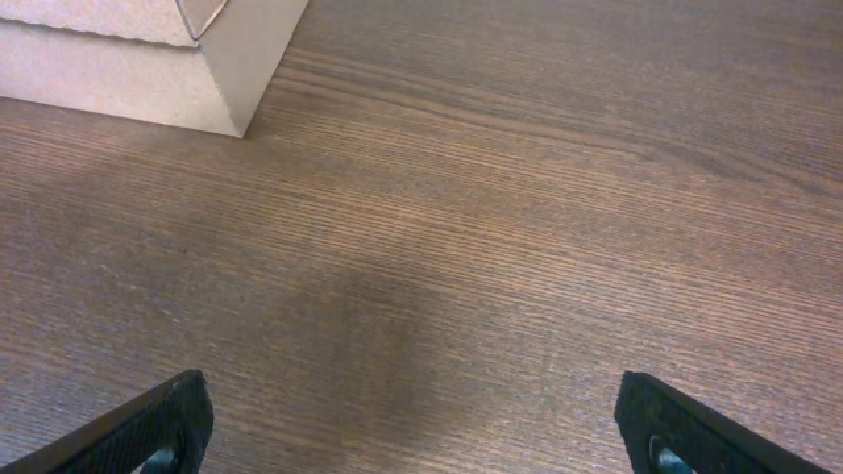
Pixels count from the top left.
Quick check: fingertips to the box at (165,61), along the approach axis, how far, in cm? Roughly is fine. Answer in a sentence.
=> The along-axis distance from the fingertips to the box at (165,61) works out to 13 cm.
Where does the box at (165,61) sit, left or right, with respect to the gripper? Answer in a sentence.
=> To bring the tool in line with the box at (165,61), nudge it left.
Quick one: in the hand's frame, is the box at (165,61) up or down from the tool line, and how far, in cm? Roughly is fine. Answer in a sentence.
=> The gripper's vertical error to the box at (165,61), expressed in its own frame, is 6 cm up.
